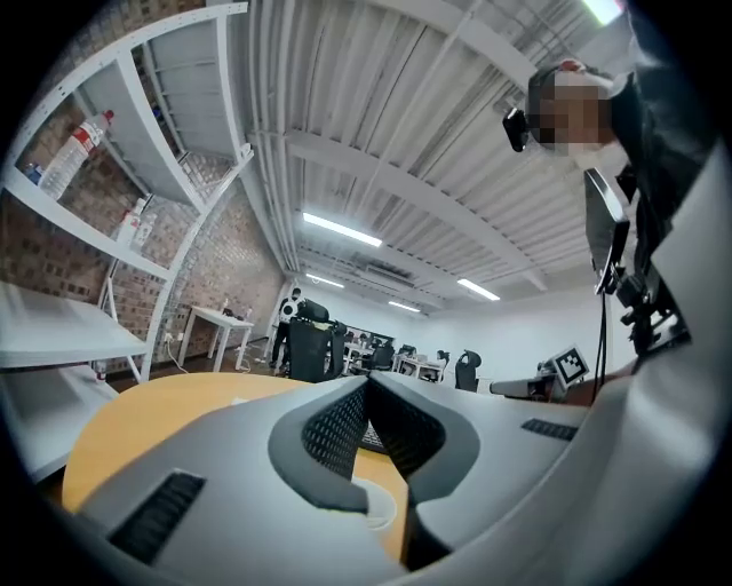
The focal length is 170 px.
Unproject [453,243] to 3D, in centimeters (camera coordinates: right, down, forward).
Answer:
(144.4, -83.9, 266.1)

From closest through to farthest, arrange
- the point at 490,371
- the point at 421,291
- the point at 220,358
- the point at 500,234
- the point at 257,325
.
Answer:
the point at 220,358
the point at 500,234
the point at 490,371
the point at 257,325
the point at 421,291

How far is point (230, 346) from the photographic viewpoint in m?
2.521

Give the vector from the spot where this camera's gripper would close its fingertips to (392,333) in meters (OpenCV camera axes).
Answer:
(0.676, 1.029, 4.402)

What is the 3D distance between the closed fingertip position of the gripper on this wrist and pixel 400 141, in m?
2.036

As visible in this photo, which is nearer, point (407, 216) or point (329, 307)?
point (407, 216)

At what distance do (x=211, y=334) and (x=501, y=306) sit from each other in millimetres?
5487

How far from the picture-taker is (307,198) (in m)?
2.457

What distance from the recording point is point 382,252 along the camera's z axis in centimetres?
324.4

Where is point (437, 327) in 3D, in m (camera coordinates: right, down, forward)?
(2.032, 1.007, 4.745)

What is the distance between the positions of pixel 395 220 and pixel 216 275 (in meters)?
2.600

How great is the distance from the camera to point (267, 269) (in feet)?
11.007

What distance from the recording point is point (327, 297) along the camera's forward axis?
167.23 inches

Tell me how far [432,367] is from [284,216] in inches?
170.32

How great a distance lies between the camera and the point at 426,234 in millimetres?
2657

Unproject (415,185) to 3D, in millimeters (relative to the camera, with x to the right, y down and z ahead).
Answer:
(539, -1196, 1706)

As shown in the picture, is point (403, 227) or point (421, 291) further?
point (421, 291)

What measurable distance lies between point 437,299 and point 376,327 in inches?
74.57

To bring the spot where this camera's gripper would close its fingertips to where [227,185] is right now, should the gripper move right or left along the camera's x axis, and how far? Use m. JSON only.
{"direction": "left", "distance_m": 0.864}

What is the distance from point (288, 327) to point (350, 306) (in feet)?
12.274

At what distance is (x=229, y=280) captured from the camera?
2.072m

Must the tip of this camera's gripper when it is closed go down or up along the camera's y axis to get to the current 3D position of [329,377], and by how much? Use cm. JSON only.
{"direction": "down", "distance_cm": 82.7}

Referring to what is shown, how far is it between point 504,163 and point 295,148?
6.936 ft

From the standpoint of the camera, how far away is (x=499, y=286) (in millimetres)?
3323

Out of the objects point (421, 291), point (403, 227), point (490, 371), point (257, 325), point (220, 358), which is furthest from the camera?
point (421, 291)

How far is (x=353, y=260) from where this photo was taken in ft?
13.493
